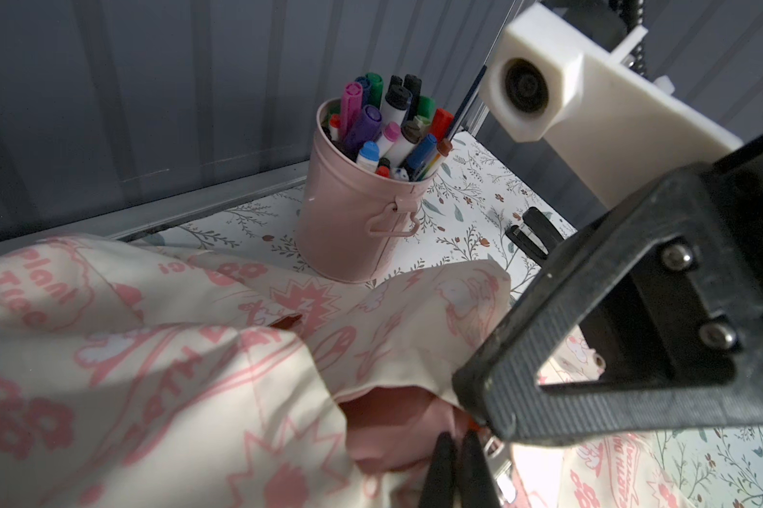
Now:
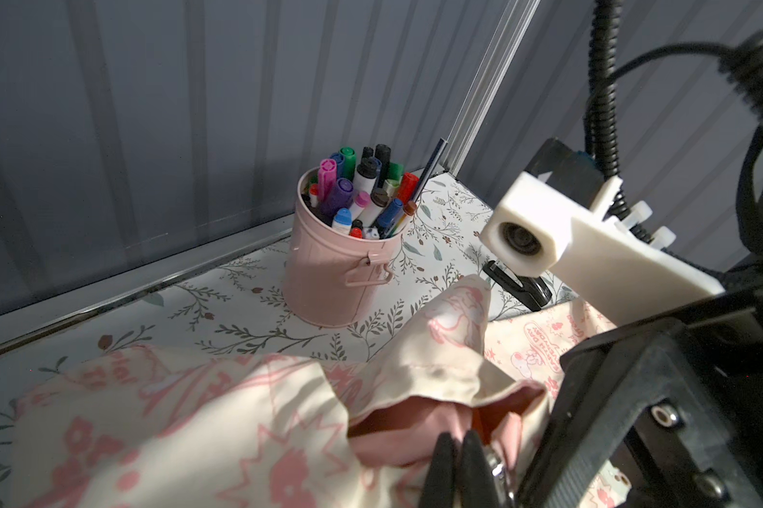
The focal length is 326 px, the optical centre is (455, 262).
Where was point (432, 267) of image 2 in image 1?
[453, 227]
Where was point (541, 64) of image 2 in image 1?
hidden
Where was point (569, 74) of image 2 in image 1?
hidden
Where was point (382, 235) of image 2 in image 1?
[412, 177]
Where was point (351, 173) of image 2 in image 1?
[378, 102]
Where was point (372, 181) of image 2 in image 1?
[402, 113]
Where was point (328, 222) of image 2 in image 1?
[353, 157]
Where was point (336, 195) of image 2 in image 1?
[361, 126]
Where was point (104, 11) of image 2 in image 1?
out of view
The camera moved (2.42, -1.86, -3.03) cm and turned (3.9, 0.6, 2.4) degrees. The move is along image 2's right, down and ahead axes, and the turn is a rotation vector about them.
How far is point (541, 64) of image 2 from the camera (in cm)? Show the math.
Same point in image 1: hidden, so can't triangulate
Depth ≈ 56.5 cm
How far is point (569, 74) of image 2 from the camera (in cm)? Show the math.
Same point in image 1: hidden, so can't triangulate
Depth ≈ 54.9 cm
